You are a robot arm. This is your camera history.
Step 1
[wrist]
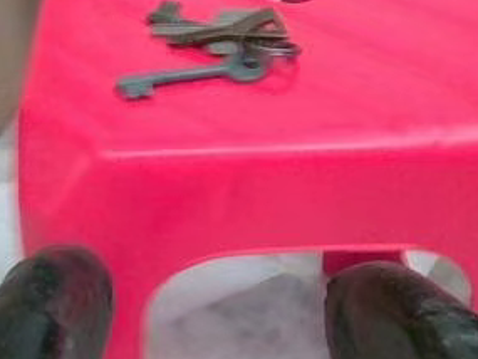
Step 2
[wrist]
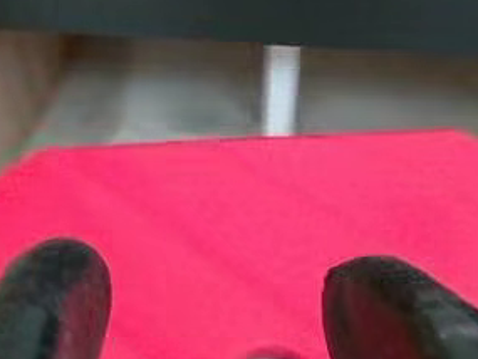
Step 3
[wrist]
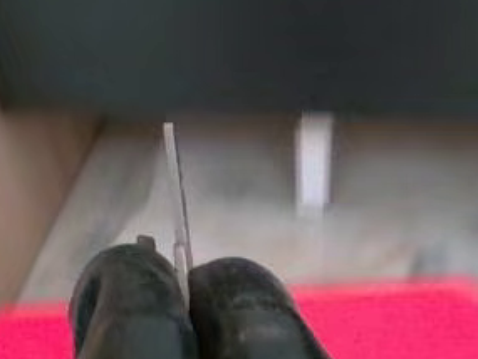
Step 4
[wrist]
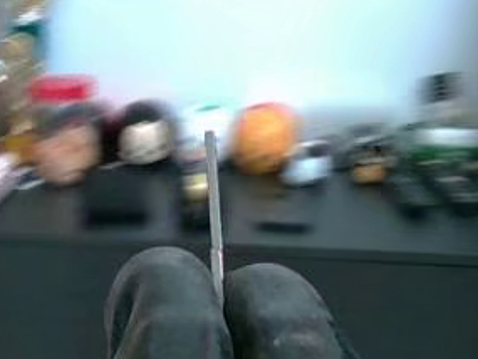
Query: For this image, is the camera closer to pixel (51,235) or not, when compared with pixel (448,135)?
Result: Yes
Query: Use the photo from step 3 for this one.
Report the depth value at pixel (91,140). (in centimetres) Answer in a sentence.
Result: Pixel (91,140) has a depth from the camera of 99.8 centimeters.
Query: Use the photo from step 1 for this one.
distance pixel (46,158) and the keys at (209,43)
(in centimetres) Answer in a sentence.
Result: The distance from pixel (46,158) to the keys at (209,43) is 9.0 centimeters.
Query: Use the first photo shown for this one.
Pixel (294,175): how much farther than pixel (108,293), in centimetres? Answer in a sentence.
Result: Pixel (294,175) sits deeper in the scene than pixel (108,293), by 17.0 centimeters.
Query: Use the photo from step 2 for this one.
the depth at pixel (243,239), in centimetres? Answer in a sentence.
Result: Pixel (243,239) sits 26.6 centimeters from the camera.
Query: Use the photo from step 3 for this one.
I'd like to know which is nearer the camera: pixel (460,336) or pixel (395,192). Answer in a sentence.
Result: Between pixel (460,336) and pixel (395,192), the one closer to the camera is pixel (460,336).
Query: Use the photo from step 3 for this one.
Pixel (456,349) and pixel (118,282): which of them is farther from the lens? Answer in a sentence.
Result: Comparing how far pixel (456,349) and pixel (118,282) are from the camera, the farther is pixel (456,349).
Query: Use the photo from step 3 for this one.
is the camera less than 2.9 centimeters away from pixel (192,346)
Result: No
